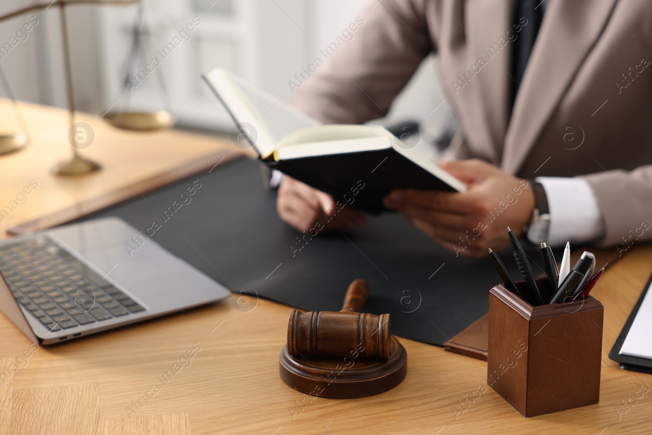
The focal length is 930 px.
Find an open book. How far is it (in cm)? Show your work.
Location: (329, 149)
Opposite edges: (203, 76), (461, 192)
Span in pixels = sqrt((461 - 203)^2 + (192 - 76)^2) = 283 px
True span: about 29.2 cm
Depth = focal length * true span / span in pixels = 930 * 29.2 / 283 = 96.0 cm
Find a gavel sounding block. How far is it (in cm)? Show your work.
Location: (344, 372)
Opposite edges: (282, 375), (407, 369)
Span in pixels = sqrt((407 - 282)^2 + (375 - 369)^2) = 125 px
True span: about 10.6 cm
Depth = focal length * true span / span in pixels = 930 * 10.6 / 125 = 78.9 cm
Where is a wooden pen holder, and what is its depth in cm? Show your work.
Location: (544, 352)
Opposite edges: (490, 291), (593, 404)
Span in pixels = sqrt((593 - 490)^2 + (404 - 291)^2) = 153 px
True span: about 12.4 cm
Depth = focal length * true span / span in pixels = 930 * 12.4 / 153 = 75.4 cm
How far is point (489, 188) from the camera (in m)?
1.051
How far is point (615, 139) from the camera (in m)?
1.246
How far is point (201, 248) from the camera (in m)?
1.076
